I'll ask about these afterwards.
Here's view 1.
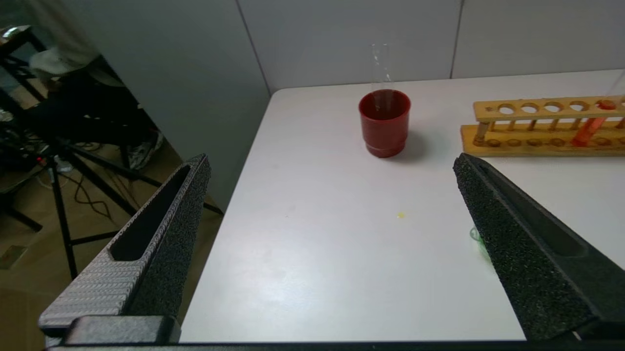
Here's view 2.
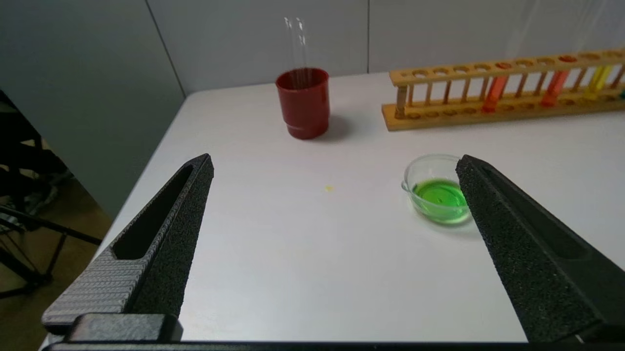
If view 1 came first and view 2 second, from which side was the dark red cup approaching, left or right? right
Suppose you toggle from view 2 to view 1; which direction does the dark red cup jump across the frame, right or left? right
